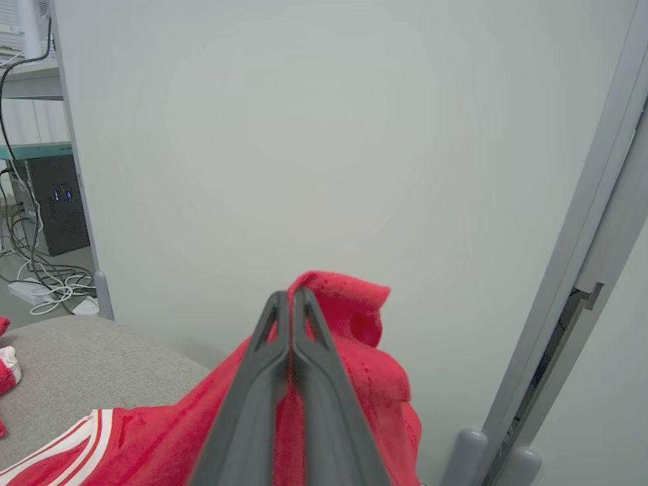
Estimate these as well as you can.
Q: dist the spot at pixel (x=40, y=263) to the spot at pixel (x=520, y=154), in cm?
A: 187.5
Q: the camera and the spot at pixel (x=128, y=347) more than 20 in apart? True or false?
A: false
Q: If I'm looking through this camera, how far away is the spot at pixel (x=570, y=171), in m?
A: 0.337
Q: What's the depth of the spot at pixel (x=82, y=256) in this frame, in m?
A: 1.487
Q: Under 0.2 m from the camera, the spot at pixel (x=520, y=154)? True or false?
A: false
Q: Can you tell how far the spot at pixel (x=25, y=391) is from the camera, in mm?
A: 299
